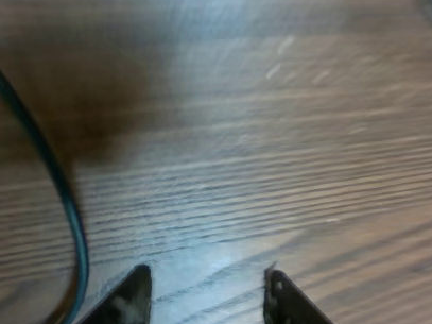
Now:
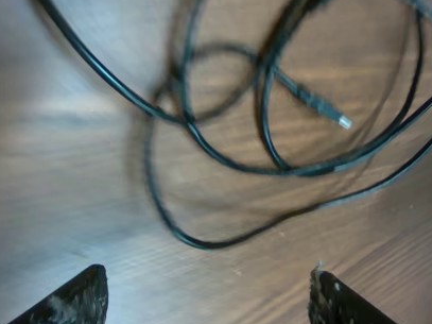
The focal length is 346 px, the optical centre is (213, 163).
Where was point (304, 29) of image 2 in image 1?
out of view
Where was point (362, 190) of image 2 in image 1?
out of view
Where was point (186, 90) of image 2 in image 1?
out of view
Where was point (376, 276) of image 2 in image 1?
out of view
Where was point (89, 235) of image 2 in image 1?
[258, 32]
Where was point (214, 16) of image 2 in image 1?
out of view
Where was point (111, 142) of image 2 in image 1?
out of view
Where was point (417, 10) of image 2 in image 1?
out of view
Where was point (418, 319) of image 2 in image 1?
out of view
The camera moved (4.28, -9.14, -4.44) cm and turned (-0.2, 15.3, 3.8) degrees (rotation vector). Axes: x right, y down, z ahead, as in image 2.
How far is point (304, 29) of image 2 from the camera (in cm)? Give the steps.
Match in image 1: out of view, so can't triangulate
Depth by eye ≈ 21.8 cm
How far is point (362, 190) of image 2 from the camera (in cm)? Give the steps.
Match in image 1: out of view, so can't triangulate
Depth by eye ≈ 28.3 cm
